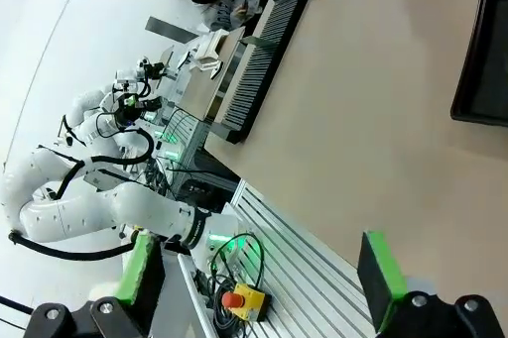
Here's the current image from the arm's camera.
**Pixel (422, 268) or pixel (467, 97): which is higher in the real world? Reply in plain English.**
Pixel (467, 97) is higher.

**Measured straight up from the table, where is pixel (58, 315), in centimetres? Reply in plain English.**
It's 33.5 cm up.

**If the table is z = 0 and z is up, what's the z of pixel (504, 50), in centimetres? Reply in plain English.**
It's 1.5 cm up.

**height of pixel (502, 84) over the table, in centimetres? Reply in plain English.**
It's 1.5 cm up.

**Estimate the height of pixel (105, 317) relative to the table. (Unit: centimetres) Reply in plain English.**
It's 32.2 cm up.

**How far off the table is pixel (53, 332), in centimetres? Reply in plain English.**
Its height is 33.6 cm.

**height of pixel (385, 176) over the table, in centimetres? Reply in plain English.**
Its height is 0.0 cm.

